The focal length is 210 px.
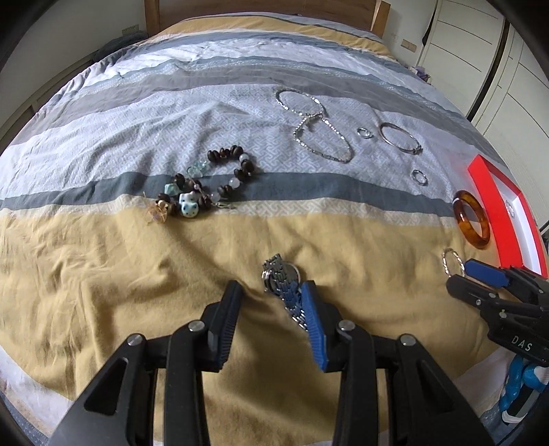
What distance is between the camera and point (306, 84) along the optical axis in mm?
268

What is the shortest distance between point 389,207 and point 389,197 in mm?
13

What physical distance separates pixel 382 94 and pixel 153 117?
406 millimetres

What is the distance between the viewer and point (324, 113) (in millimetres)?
227

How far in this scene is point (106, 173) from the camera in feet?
0.49

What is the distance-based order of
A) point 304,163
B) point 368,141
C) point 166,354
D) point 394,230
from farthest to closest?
point 368,141
point 304,163
point 394,230
point 166,354

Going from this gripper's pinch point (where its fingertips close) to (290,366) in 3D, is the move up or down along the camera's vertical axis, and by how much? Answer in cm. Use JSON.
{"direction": "down", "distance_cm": 3.6}

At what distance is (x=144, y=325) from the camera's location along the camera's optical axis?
94 mm

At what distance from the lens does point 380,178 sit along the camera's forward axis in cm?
17.6

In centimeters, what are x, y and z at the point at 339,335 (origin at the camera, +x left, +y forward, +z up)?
(-2.7, 7.3, -4.1)

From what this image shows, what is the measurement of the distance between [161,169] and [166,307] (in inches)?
4.43

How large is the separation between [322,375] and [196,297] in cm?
8.2

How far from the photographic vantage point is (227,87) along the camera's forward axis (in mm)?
239

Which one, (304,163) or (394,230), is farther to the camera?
(304,163)

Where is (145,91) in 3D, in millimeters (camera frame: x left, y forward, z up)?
(213, 249, 235)

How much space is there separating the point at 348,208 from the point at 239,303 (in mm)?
102

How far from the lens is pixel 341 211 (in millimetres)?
148

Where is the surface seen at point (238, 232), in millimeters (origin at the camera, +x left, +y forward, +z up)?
(21, 133, -1)

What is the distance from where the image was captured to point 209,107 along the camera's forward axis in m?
0.20

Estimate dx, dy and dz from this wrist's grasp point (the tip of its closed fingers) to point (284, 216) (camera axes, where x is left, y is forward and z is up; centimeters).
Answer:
(-0.9, 1.2, 4.5)

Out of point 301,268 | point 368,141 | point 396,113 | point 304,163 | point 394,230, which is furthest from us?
point 396,113

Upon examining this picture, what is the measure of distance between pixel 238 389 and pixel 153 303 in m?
0.07

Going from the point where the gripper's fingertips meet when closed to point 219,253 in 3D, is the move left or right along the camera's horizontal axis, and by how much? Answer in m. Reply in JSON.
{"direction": "left", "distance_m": 0.031}

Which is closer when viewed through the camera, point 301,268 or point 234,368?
point 234,368

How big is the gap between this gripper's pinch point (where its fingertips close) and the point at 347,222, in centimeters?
6.9

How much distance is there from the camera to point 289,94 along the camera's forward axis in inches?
9.40

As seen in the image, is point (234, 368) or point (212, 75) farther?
point (212, 75)
